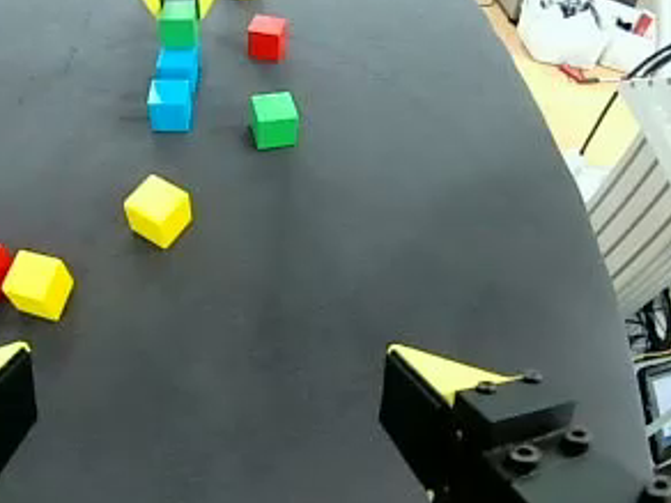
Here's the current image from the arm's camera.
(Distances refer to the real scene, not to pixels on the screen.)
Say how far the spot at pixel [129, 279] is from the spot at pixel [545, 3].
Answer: 83.1 inches
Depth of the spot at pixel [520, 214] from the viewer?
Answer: 14.4 inches
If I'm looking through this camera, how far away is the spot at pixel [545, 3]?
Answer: 69.7 inches
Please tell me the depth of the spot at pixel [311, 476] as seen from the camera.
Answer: 9.6 inches
